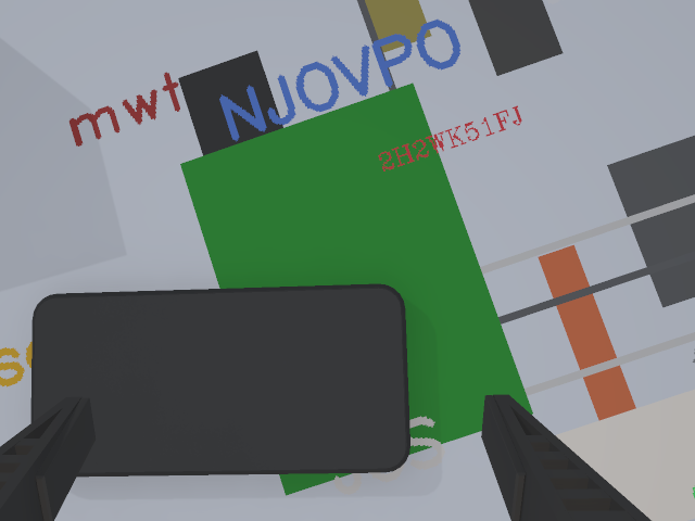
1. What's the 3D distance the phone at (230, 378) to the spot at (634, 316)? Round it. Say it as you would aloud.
seventeen centimetres
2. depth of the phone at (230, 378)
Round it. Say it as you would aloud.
twenty-eight centimetres
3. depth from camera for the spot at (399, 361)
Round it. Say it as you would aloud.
twenty-eight centimetres
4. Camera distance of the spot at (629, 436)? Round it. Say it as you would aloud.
twenty-eight centimetres
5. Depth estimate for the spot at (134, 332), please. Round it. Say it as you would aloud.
twenty-eight centimetres
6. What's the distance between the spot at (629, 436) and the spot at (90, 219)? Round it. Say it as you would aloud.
twenty-four centimetres
